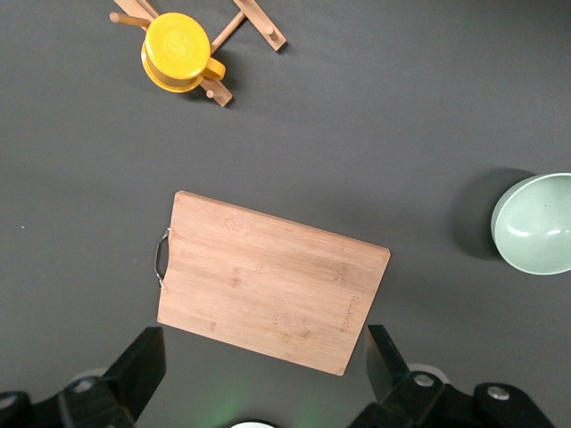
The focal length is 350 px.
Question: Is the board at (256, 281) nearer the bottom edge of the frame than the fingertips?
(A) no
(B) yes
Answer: (A) no

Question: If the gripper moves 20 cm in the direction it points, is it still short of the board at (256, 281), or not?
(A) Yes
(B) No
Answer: (A) Yes

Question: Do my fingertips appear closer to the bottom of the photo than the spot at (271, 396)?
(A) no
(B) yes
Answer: (A) no

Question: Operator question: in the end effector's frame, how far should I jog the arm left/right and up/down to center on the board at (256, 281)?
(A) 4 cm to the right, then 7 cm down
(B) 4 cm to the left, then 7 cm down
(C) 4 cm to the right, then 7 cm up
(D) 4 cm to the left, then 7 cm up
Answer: (B) 4 cm to the left, then 7 cm down

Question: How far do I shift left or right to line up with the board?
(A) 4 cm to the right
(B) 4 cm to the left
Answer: (B) 4 cm to the left

